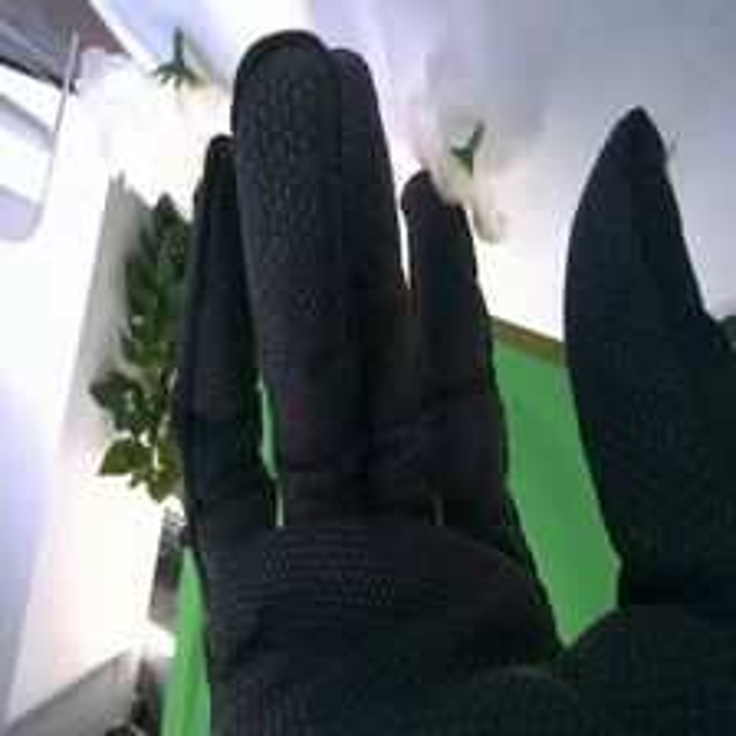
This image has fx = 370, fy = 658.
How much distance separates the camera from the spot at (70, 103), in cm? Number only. 241.0
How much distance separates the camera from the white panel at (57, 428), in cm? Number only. 227.3
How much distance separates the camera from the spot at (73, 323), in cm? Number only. 231.7
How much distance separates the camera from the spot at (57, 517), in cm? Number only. 230.6
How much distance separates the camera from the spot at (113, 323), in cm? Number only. 249.8
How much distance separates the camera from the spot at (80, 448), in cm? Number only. 238.3
